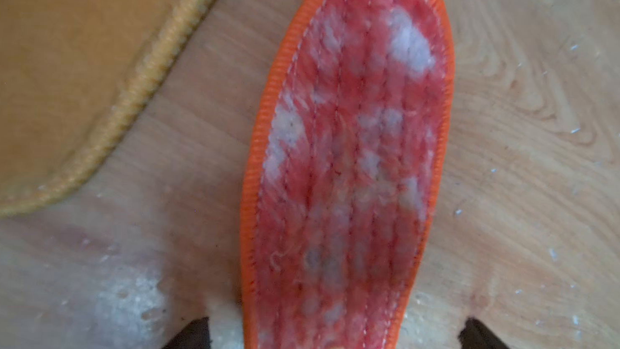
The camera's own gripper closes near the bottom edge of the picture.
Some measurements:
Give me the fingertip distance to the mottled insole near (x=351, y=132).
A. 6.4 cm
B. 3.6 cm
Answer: A
